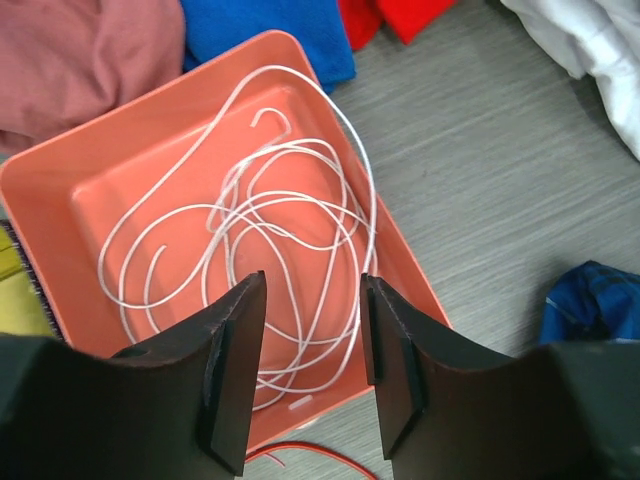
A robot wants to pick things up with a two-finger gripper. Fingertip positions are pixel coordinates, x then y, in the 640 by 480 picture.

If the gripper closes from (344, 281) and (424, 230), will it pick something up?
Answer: Yes

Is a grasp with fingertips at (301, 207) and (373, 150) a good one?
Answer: No

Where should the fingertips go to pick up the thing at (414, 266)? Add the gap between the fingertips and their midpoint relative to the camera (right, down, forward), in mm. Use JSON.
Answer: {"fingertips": [[352, 273], [414, 239]], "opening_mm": 42, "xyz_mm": [36, 10, 229]}

